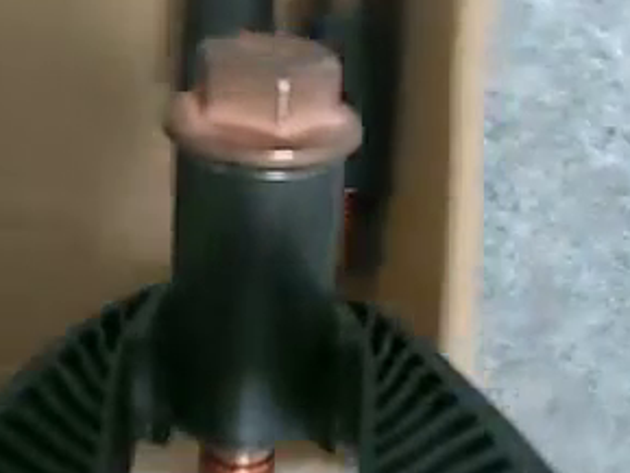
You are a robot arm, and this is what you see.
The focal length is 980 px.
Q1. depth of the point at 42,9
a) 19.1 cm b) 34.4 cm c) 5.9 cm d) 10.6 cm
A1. a

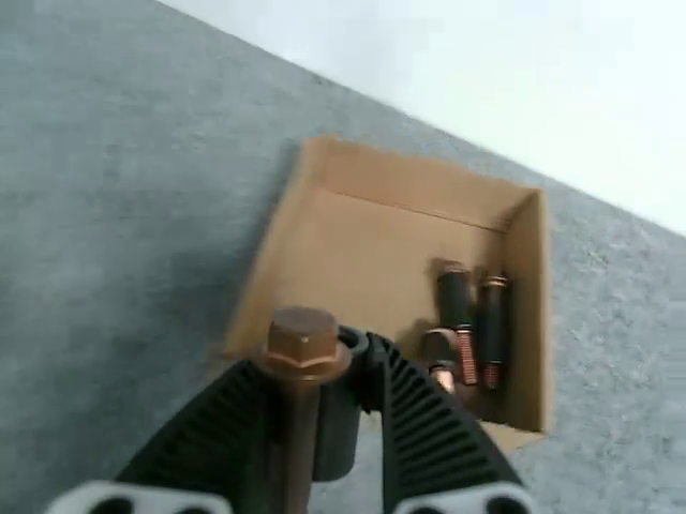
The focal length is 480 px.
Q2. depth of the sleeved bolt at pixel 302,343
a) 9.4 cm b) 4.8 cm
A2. a

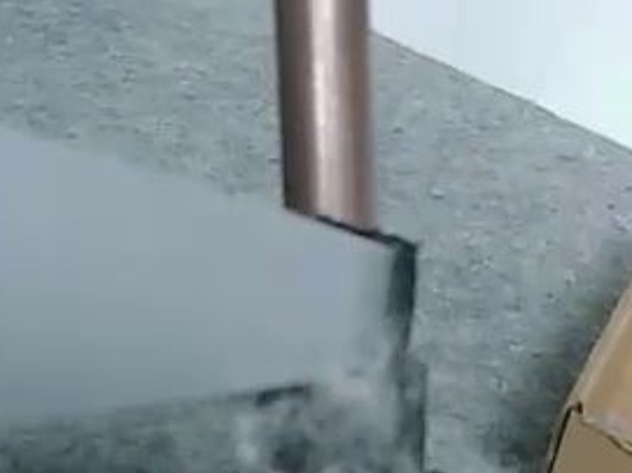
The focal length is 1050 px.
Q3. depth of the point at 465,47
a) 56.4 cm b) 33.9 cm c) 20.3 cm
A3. a

